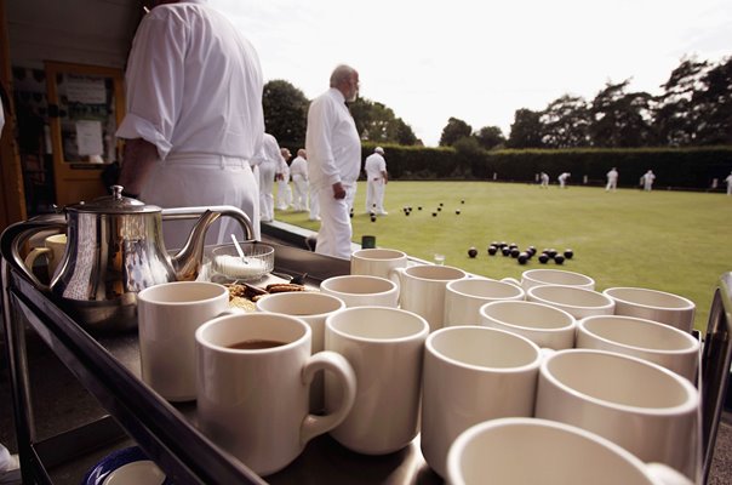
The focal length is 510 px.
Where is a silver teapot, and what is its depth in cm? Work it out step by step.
Pixel: (119, 256)
Edge pixels: (34, 283), (247, 217)
Apparent span = sqrt((247 - 34)**2 + (283 - 217)**2) = 223 px
Actual span ~ 24.8 cm
Distance = focal length * actual span / apparent span = 510 * 24.8 / 223 = 56.7 cm
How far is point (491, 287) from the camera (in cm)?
53.4
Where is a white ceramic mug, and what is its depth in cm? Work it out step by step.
Pixel: (264, 387)
Edge pixels: (228, 315), (298, 455)
Apparent span = sqrt((298 - 228)**2 + (455 - 315)**2) = 157 px
Actual span ~ 11.4 cm
Distance = focal length * actual span / apparent span = 510 * 11.4 / 157 = 37.0 cm
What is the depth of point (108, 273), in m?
0.57
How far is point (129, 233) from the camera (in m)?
0.58
